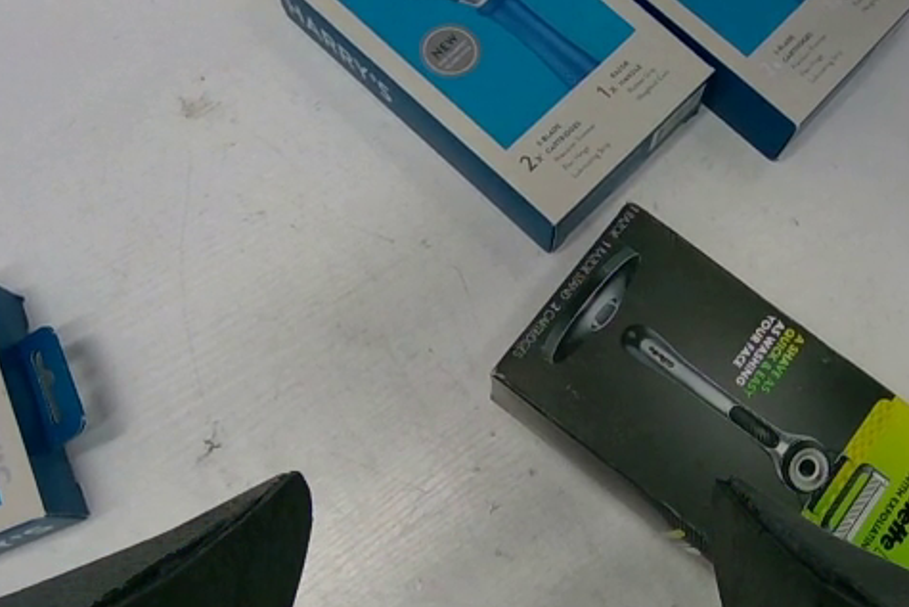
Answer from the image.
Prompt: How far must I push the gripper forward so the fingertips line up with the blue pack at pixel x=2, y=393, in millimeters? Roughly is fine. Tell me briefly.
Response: Around 113 mm forward.

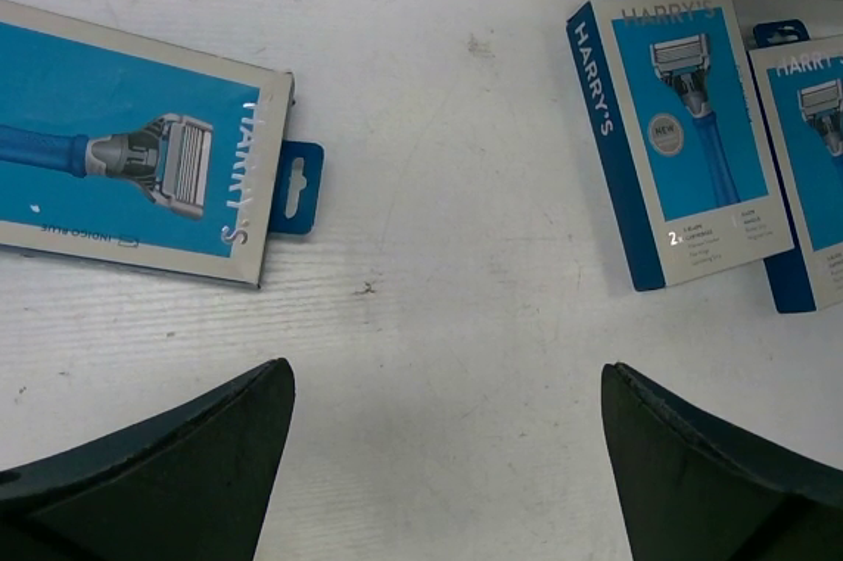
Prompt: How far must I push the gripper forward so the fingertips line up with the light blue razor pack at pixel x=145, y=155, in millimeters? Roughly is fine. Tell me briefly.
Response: Around 148 mm forward.

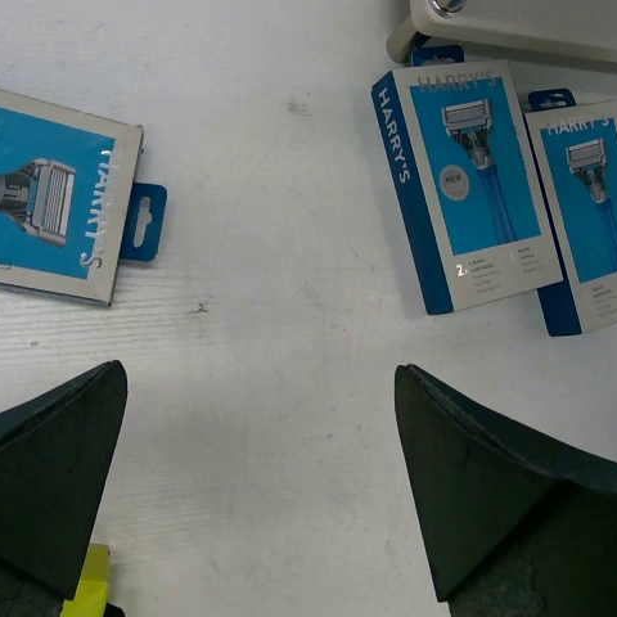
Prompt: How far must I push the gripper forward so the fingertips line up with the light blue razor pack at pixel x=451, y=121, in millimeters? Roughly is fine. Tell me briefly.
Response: Around 282 mm forward.

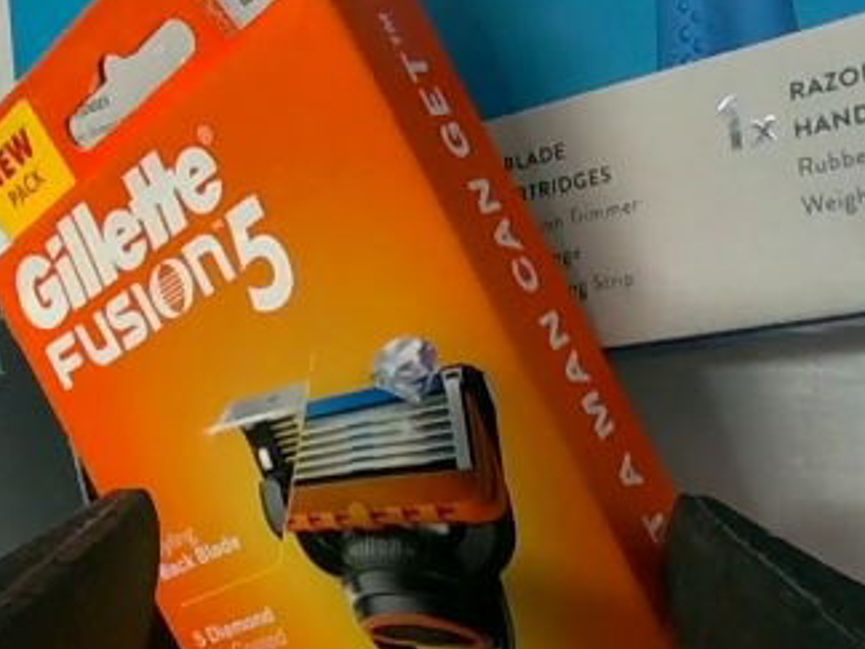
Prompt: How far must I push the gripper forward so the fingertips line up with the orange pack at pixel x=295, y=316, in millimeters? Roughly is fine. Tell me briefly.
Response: Around 29 mm forward.

